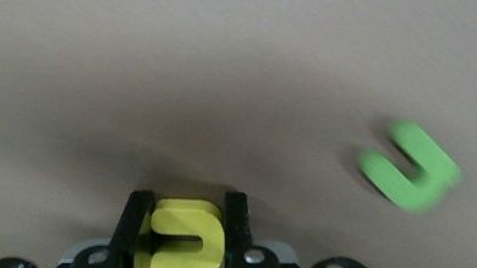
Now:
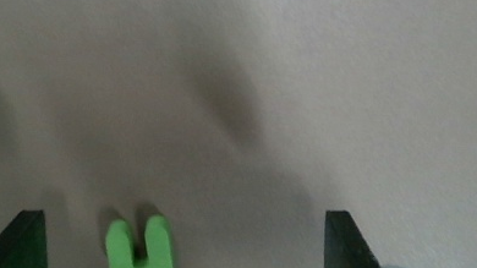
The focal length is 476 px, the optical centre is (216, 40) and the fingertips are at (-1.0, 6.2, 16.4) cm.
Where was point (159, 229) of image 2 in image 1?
[415, 134]
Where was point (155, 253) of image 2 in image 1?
[428, 157]
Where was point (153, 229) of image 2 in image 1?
[408, 138]
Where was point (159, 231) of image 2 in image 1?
[416, 137]
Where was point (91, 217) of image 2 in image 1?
[333, 166]
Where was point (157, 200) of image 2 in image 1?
[385, 107]
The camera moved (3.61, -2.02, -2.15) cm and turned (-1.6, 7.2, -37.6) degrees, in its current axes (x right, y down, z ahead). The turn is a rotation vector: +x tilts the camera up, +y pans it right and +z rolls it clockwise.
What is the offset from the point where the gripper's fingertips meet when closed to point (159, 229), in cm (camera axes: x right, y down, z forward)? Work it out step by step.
Match in image 1: (415, 134)
Lens distortion: small
Corrected for the turn = (415, 134) rotated by (1.6, -7.2, 37.6) degrees = (262, 197)
Disparity in x = 262 - 159 = 103 px
Pixels from centre = 262 - 216 = 46 px
Depth = (focal length * move right - pixels from centre * move ahead) / disparity = (476 * 3.61 - 46 * (-2.15)) / 103 = (1718.36 - (-98.9)) / 103 = 1817.26 / 103 = 17.6 cm
Right of the camera = (x - centre x) * depth / focal length = (159 - 216) * 17.6 / 476 = -2.1 cm
Down from the camera = (y - centre y) * depth / focal length = (229 - 40) * 17.6 / 476 = 7.0 cm
From the fingertips = (right, down, depth) - fingertips = (-2.1, 7.0, 17.6) - (-1.0, 6.2, 16.4) = (-1.1, 0.8, 1.2) cm
Would closing now pinch that exact spot? maybe
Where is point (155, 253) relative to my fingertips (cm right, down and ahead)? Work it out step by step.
Match in image 1: (428, 157)
Lens distortion: small
Corrected for the turn = (428, 157) rotated by (1.6, -7.2, 37.6) degrees = (258, 222)
Disparity in x = 258 - 155 = 103 px
Pixels from centre = 258 - 216 = 42 px
Depth = (focal length * move right - pixels from centre * move ahead) / disparity = (476 * 3.61 - 42 * (-2.15)) / 103 = (1718.36 - (-90.3)) / 103 = 1808.66 / 103 = 17.6 cm
Right of the camera = (x - centre x) * depth / focal length = (155 - 216) * 17.6 / 476 = -2.3 cm
Down from the camera = (y - centre y) * depth / focal length = (253 - 40) * 17.6 / 476 = 7.9 cm
From the fingertips = (right, down, depth) - fingertips = (-2.3, 7.9, 17.6) - (-1.0, 6.2, 16.4) = (-1.3, 1.7, 1.2) cm
Would closing now pinch that exact spot? maybe
